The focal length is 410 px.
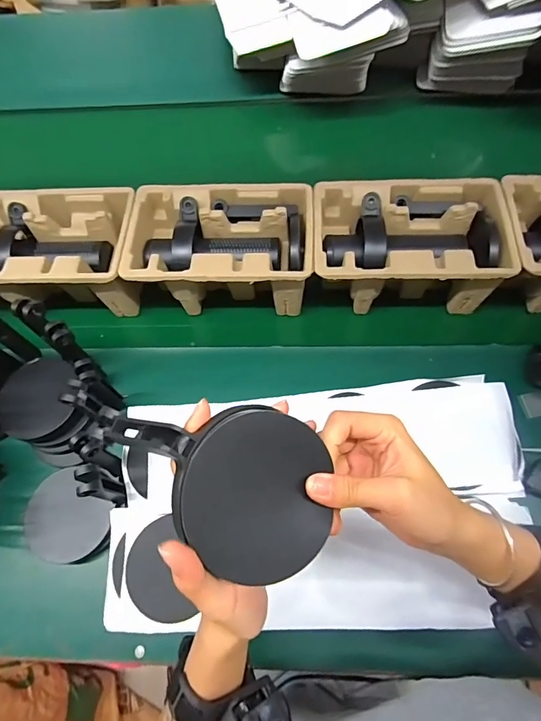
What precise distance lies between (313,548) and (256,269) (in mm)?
315

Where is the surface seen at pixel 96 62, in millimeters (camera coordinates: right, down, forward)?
(-598, -1028, 1426)

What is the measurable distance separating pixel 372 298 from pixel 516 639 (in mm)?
362

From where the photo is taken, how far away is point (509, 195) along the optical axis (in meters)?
0.49

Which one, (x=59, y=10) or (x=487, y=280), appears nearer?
(x=487, y=280)

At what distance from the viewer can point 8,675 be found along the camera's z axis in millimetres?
758

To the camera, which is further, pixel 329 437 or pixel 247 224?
pixel 247 224

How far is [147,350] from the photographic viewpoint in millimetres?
547

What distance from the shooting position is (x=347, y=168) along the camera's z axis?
1.28 m

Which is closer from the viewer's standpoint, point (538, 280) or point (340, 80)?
point (538, 280)

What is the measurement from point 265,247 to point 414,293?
0.21 meters

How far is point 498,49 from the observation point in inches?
26.07

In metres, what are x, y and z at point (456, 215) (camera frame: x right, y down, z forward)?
(0.224, -0.175, 0.498)

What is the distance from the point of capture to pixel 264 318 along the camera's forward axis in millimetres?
591

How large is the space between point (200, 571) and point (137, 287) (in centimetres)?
44.2

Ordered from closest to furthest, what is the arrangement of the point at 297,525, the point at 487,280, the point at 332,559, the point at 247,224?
the point at 297,525 → the point at 332,559 → the point at 487,280 → the point at 247,224

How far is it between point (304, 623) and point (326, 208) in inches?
18.60

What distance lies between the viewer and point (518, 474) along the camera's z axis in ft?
1.43

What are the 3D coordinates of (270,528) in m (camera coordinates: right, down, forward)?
(0.000, 0.099, 0.243)

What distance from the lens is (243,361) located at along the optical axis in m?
0.57

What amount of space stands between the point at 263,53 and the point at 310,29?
8.5 cm

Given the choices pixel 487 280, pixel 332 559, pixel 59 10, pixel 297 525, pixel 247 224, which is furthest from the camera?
pixel 59 10

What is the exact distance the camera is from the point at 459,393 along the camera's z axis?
0.46 meters
